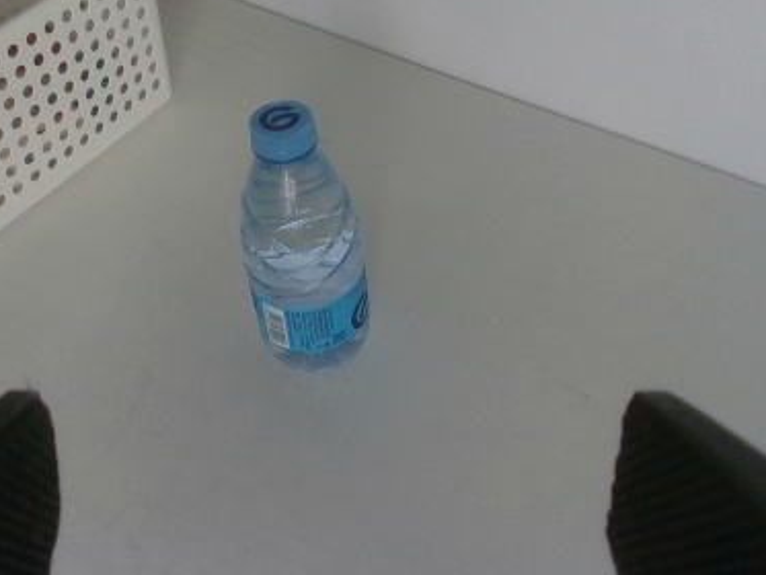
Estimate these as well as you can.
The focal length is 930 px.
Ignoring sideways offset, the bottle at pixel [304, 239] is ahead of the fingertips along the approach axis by 0.322 metres.
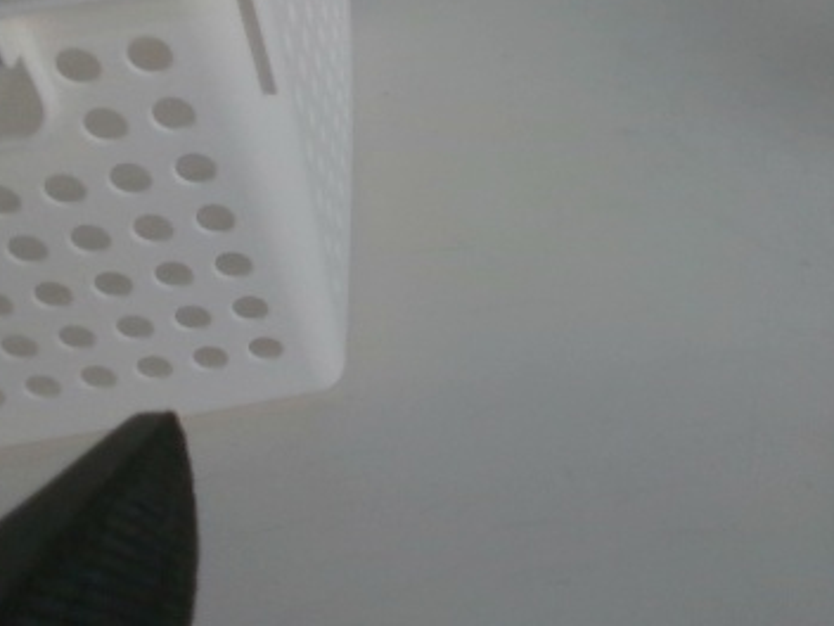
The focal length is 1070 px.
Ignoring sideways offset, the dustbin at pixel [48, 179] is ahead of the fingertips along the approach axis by 0.140 metres.
